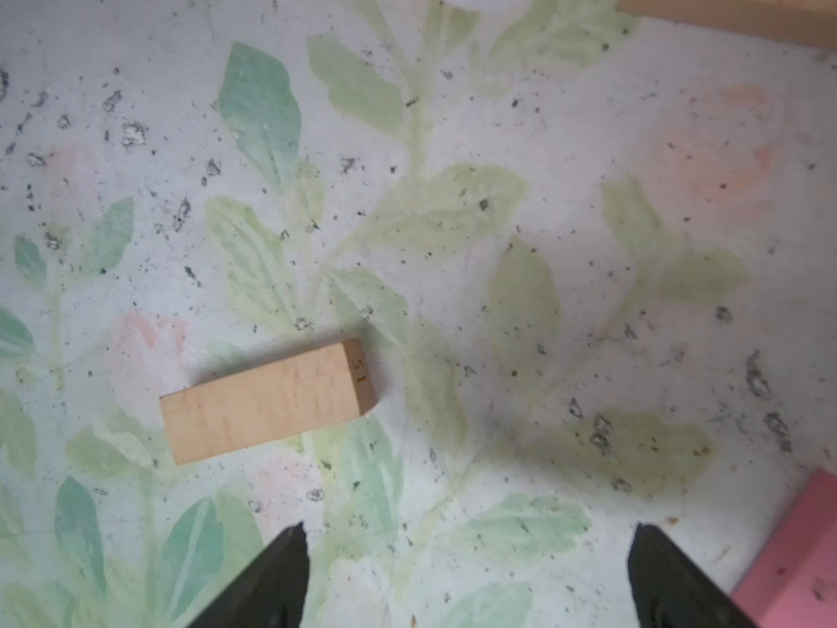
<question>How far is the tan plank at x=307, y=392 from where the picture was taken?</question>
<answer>Maybe 0.141 meters.</answer>
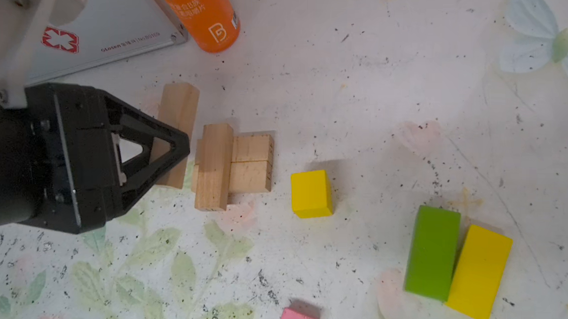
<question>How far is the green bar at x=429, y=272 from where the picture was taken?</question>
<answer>Maybe 0.236 meters.</answer>
